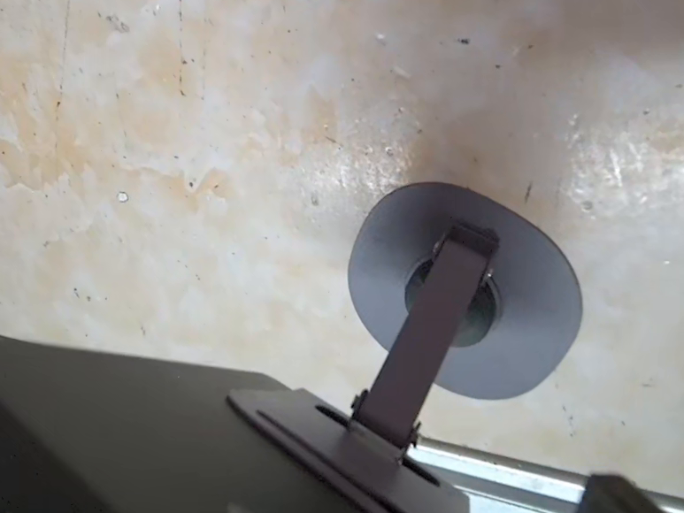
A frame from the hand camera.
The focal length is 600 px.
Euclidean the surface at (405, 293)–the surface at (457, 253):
3.4 cm
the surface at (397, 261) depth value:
23.1 cm
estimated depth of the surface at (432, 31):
18.3 cm
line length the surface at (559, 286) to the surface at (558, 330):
1.7 cm
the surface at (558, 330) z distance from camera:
21.5 cm
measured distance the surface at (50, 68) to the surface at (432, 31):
18.9 cm
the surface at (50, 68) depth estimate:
26.7 cm
